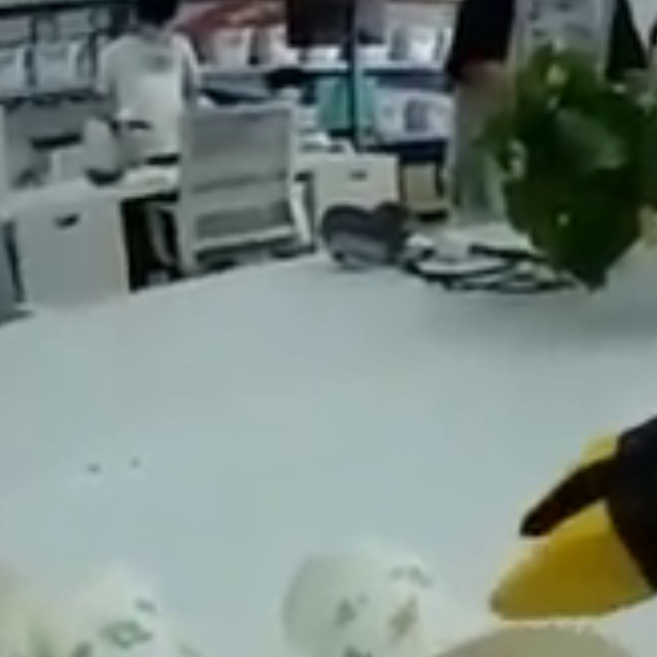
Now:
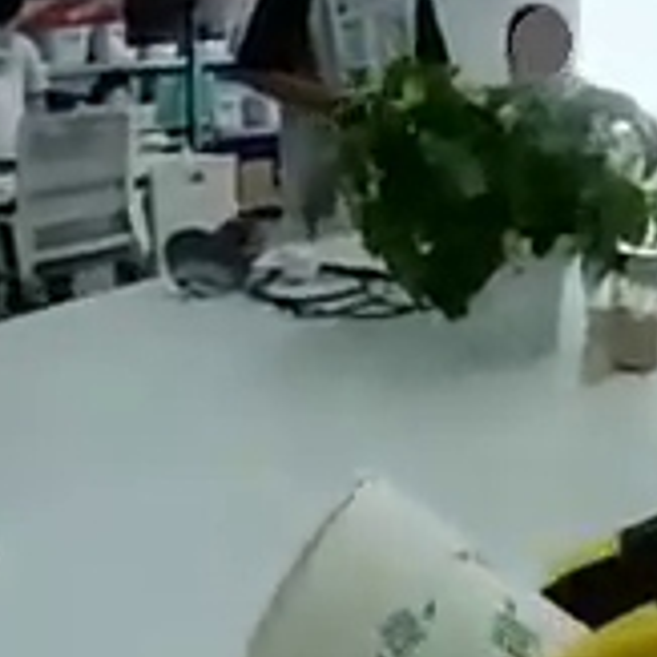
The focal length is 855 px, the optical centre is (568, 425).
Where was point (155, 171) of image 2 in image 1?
[316, 168]
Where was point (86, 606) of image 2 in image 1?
[219, 506]
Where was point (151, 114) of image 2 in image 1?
[313, 115]
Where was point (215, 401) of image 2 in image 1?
[360, 353]
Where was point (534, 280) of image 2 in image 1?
out of view
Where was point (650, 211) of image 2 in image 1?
out of view
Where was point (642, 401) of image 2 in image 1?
out of view
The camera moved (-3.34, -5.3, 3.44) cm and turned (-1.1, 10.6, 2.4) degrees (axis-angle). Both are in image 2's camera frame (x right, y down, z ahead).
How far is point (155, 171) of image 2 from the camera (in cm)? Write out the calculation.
Match in image 1: (316, 168)
Lens distortion: too large to triangulate
Estimated depth ≈ 289.4 cm
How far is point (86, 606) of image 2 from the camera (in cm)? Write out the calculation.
Match in image 1: (219, 506)
Lens distortion: too large to triangulate
Estimated depth ≈ 44.7 cm
